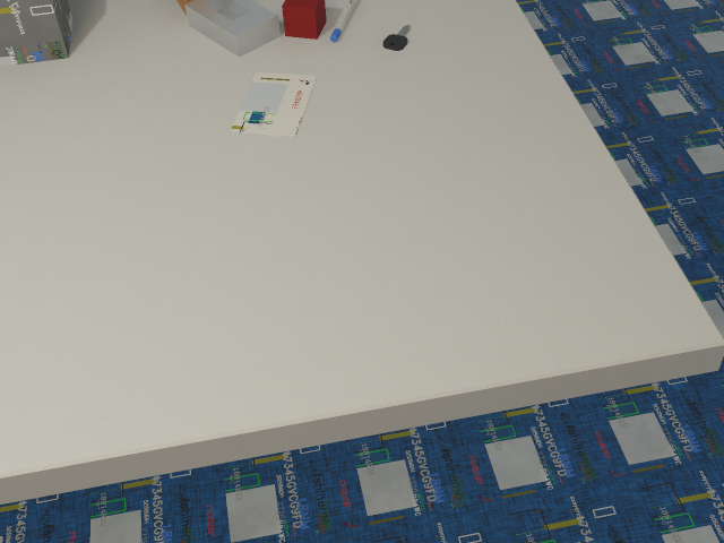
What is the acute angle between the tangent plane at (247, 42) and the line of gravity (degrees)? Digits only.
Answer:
0
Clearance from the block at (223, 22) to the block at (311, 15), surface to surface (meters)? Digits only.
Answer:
0.004
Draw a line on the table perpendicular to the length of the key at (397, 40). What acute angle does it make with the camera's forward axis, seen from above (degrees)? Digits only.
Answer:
64
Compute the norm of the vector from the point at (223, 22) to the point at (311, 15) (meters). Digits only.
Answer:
0.079
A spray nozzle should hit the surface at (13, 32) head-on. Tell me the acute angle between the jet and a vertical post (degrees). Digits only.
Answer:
90
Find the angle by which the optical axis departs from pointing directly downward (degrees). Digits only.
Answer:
44
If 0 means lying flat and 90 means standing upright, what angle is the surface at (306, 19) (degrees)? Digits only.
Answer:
90
